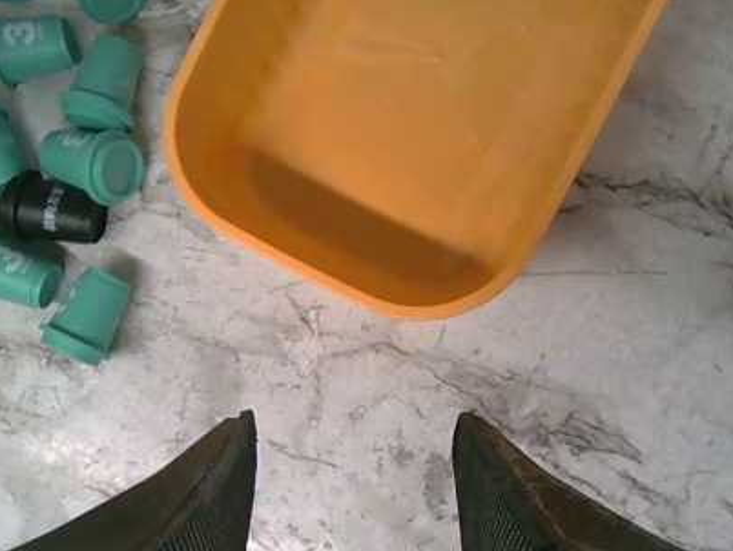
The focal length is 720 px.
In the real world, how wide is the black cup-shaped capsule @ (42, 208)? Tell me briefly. Around 28 mm across.
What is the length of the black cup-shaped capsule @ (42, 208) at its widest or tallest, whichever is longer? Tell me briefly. close to 48 mm
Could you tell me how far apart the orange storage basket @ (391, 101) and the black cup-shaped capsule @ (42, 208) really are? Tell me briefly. Around 176 mm, point to point.
